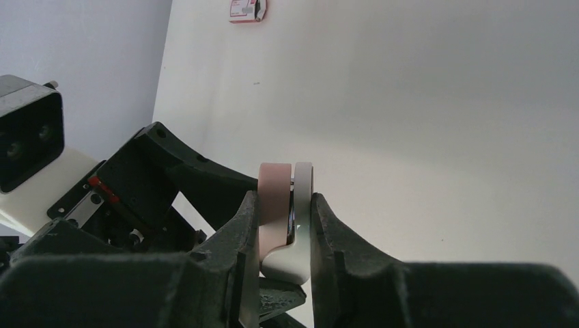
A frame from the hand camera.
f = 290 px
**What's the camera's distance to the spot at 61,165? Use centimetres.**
~16.5 cm

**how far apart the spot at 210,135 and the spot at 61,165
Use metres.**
~0.358 m

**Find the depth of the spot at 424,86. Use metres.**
~0.296 m

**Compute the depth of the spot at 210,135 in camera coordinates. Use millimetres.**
~519 mm

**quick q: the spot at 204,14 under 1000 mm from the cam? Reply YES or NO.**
YES

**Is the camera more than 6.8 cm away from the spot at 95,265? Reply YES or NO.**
NO

